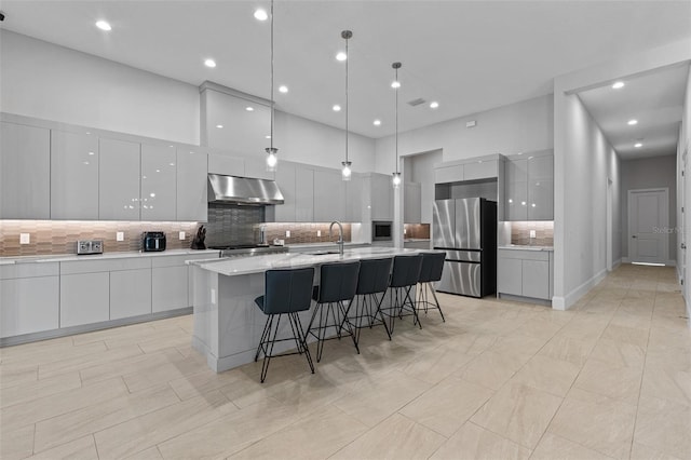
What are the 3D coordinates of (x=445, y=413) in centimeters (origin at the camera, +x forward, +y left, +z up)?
(227, -68, -125)

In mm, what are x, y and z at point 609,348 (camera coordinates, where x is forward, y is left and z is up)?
(3477, -2755, -1234)

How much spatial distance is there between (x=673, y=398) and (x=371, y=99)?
5.40 metres

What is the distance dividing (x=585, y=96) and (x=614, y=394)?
508 cm

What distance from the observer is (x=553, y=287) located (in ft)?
17.0

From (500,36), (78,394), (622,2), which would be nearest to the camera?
(78,394)

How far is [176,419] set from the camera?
7.20ft

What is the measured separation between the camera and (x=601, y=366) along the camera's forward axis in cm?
303

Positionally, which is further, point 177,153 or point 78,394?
point 177,153

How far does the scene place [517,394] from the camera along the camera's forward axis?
2518mm

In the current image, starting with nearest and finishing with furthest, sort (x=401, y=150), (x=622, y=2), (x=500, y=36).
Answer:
1. (x=622, y=2)
2. (x=500, y=36)
3. (x=401, y=150)

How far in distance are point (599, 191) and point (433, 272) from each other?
219 inches

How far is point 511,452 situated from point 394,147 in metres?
7.15

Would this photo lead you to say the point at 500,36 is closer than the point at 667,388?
No

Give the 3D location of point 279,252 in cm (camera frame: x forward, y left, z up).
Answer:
(569, 113, -38)

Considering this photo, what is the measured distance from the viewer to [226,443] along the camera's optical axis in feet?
6.40

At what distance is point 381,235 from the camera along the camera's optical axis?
25.2ft

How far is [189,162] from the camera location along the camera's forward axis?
4949 mm

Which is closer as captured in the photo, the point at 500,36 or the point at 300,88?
the point at 500,36

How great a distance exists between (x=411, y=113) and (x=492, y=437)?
234 inches

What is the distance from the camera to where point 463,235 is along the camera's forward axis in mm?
6008

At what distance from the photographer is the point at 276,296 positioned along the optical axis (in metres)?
2.68

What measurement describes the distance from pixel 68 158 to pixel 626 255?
1432 centimetres
